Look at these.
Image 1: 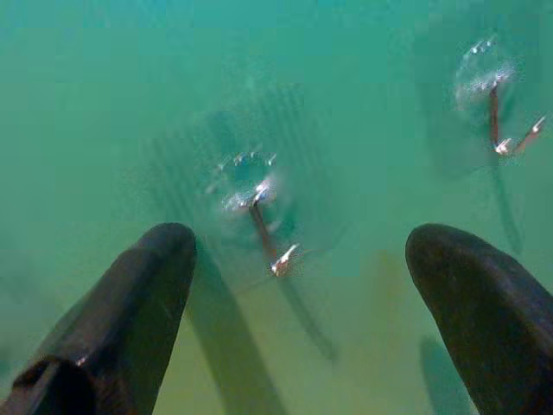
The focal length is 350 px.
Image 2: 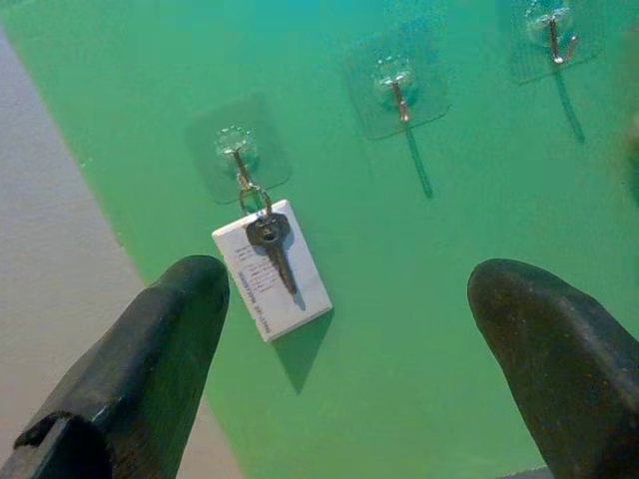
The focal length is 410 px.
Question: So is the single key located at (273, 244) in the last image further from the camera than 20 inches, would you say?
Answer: No

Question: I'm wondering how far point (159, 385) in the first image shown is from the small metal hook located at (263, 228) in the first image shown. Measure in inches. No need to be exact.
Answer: My estimate is 2 inches.

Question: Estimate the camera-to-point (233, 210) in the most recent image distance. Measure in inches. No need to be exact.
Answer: Roughly 10 inches.

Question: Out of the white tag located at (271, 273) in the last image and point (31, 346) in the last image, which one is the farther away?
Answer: Point (31, 346) in the last image, I'd say.

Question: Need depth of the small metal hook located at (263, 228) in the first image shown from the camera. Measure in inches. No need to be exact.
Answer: Its depth is about 4 inches.

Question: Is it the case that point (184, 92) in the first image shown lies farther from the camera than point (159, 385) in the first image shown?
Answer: Yes

